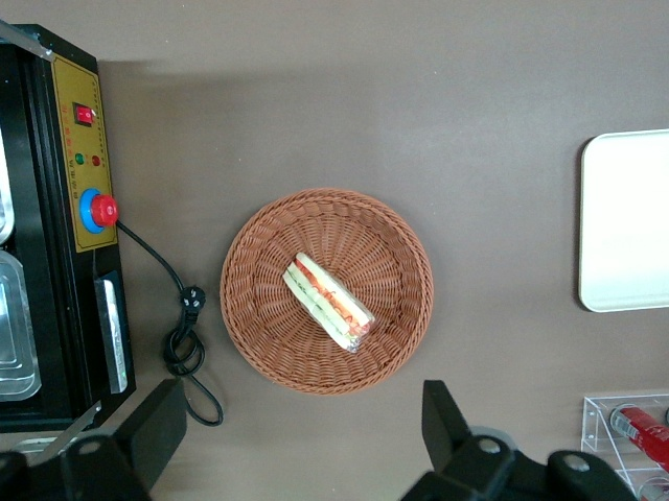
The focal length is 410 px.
### If only the left half of the picture were kept, would the part of the tray near (624, 222) be cropped out?
yes

### Suppose a robot drags the tray near (624, 222) a little to the left. Relative to the image, is that toward the centre or away from the centre?
toward the centre

